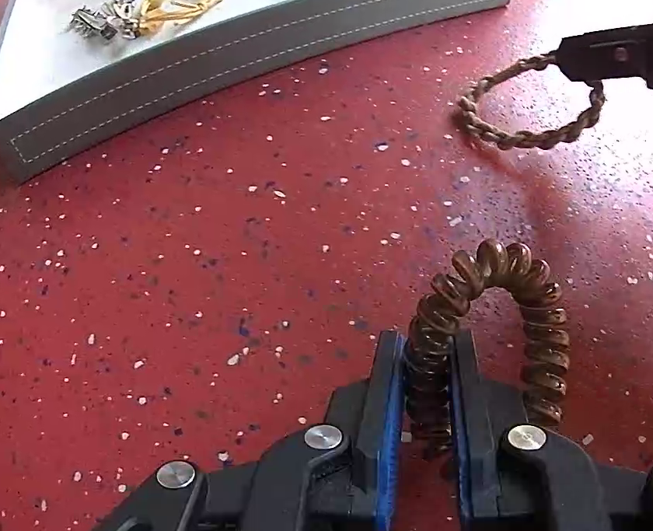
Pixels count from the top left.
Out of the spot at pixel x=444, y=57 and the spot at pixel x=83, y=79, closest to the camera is the spot at pixel x=83, y=79.
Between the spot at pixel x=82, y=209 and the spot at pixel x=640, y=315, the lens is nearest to the spot at pixel x=640, y=315.
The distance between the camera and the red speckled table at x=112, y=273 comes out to 167 millimeters.
